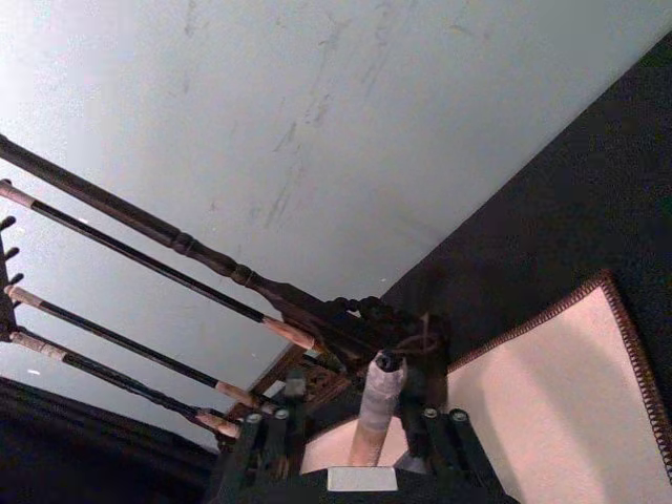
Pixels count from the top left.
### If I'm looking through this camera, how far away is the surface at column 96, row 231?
It's about 252 millimeters away.

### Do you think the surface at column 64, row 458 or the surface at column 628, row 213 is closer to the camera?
The surface at column 628, row 213 is closer to the camera.

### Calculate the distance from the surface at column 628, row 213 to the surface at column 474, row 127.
That's roughly 145 millimeters.

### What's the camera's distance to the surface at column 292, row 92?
Estimated at 343 millimeters.

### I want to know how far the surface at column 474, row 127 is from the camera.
333 millimeters.

